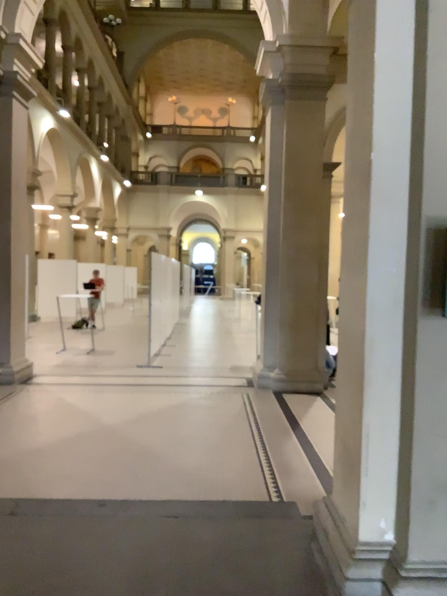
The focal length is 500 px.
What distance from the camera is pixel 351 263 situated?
8.70ft

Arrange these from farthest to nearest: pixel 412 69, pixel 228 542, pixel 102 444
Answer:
pixel 102 444 → pixel 228 542 → pixel 412 69

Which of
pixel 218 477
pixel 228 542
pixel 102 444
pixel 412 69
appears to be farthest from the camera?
pixel 102 444

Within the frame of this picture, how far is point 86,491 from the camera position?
11.5ft

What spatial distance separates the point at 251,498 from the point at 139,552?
3.14 feet

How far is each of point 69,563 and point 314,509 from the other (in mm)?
1581

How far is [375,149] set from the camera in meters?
2.37

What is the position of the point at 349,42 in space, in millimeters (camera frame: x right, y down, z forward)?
(734, -1447, 2908)

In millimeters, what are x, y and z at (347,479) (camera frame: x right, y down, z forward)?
(664, 1004, 2678)

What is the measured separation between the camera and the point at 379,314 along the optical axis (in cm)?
238

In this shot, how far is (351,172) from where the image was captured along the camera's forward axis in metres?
2.75

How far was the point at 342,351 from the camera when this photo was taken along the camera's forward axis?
113 inches

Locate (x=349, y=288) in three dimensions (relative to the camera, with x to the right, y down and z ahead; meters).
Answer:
(0.69, -0.02, 2.72)

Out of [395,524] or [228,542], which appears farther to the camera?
[228,542]

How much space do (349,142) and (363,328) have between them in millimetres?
1106

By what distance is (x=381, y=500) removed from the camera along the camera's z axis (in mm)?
2420

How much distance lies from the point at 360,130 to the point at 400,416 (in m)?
1.43

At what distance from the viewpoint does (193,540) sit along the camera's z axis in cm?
293

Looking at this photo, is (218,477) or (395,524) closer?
(395,524)

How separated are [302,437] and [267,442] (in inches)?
15.2

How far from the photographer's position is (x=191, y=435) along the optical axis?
4.78m

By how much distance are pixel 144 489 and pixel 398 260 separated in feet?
7.90
